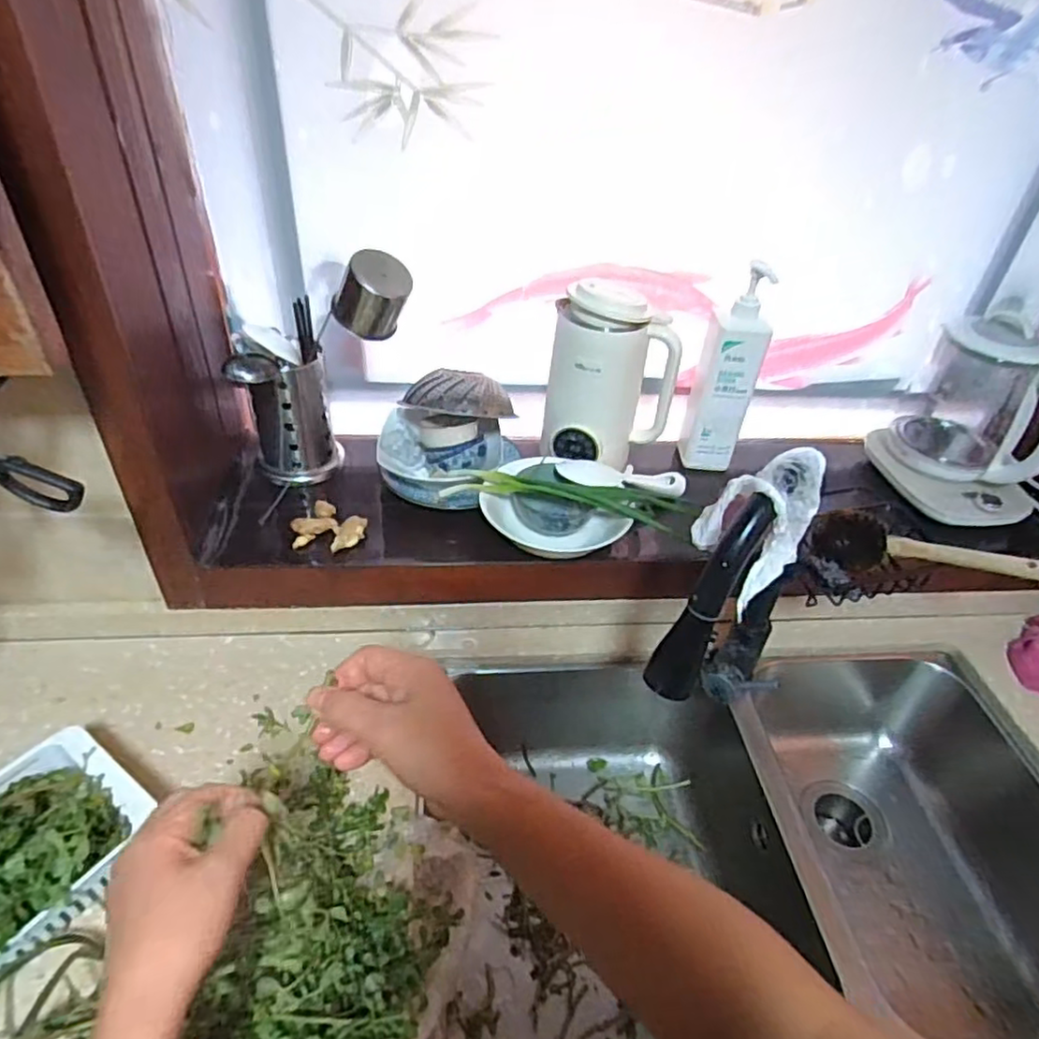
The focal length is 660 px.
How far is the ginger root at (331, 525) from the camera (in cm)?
82.6
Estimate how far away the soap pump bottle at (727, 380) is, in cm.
93.5
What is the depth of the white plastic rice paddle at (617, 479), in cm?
89.3
